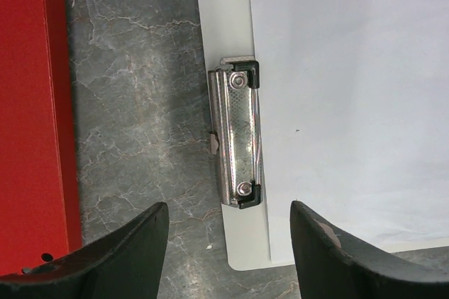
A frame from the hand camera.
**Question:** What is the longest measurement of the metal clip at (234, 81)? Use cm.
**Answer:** 9.5 centimetres

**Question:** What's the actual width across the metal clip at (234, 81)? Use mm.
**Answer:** 31 millimetres

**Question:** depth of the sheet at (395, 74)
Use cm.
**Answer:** 18.7 centimetres

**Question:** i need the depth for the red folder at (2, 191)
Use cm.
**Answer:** 18.4 centimetres

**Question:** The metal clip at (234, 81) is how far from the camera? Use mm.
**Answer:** 181 millimetres

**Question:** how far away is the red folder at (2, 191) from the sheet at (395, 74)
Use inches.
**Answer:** 9.9 inches

